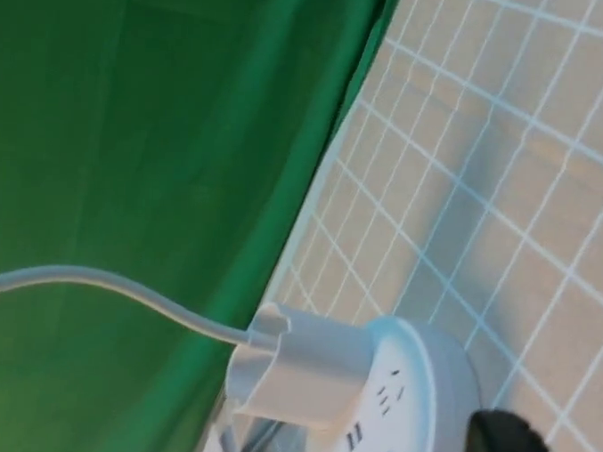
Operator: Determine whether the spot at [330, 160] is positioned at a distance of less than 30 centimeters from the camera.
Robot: No
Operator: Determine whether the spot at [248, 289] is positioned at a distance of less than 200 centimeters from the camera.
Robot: Yes
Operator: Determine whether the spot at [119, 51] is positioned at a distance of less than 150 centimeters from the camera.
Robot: Yes
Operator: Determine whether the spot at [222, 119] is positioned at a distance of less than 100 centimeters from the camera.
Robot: Yes
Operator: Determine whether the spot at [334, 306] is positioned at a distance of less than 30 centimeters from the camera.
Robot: No
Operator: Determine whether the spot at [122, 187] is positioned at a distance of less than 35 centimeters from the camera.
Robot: No
